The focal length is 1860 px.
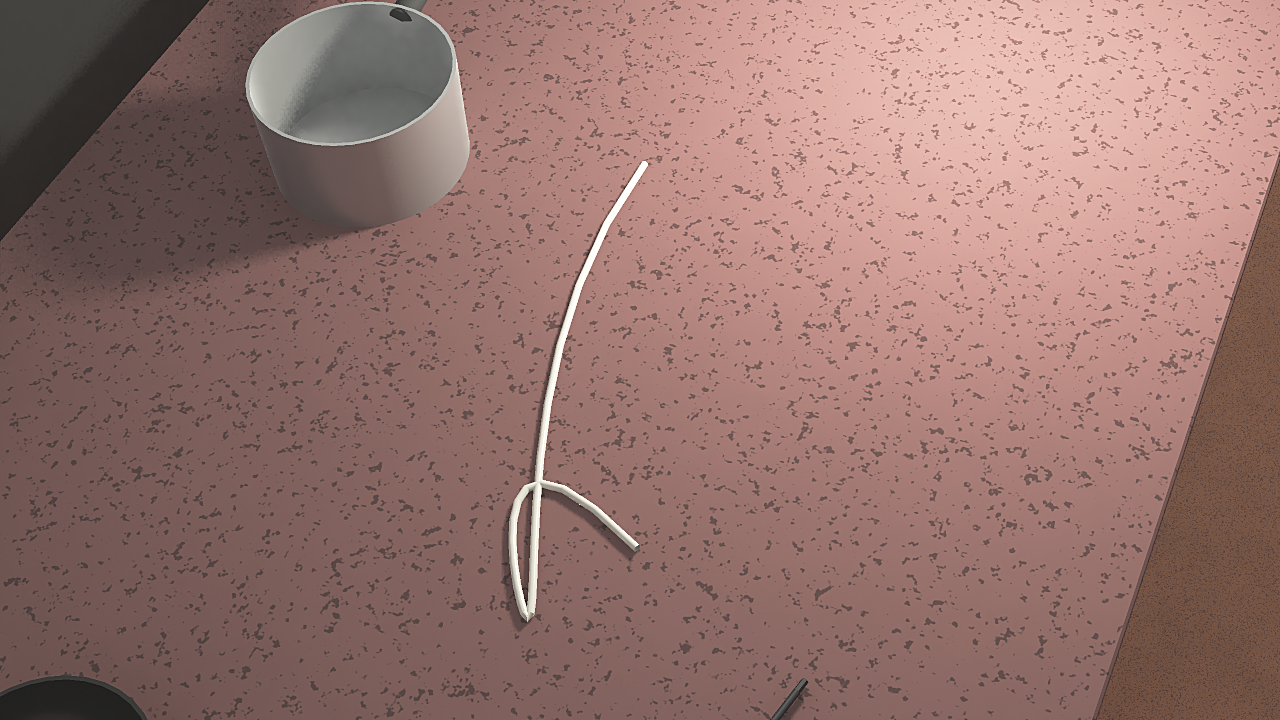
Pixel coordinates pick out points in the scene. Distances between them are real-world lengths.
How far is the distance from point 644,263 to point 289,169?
0.293 metres

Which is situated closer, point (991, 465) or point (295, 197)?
point (991, 465)

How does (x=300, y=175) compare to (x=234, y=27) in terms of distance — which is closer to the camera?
(x=300, y=175)

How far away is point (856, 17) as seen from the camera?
1.634 meters

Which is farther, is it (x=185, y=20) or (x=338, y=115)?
(x=185, y=20)

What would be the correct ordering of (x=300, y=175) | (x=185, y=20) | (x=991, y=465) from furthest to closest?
1. (x=185, y=20)
2. (x=300, y=175)
3. (x=991, y=465)

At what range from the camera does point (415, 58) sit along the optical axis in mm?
1574

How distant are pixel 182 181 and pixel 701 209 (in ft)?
1.438

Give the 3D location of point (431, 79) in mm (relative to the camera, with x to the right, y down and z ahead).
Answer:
(-177, -238, 1582)

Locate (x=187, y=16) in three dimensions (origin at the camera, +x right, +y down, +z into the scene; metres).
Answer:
(-0.457, -0.347, 1.882)

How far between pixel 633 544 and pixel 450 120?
40.3 centimetres

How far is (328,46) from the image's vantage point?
156.8cm

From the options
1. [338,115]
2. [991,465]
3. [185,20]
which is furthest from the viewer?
[185,20]

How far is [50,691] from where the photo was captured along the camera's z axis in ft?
3.980

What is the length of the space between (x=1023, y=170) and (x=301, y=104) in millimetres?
607

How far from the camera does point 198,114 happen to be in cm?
161.2

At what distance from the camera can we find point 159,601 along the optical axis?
1.298 m

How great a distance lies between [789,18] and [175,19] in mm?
639

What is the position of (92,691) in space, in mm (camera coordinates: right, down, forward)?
(-356, 215, 1209)

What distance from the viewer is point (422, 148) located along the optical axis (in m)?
1.473

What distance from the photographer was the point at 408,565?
1.303 m

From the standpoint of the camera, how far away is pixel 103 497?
1.358 metres

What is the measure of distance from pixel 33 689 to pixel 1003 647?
0.635 meters
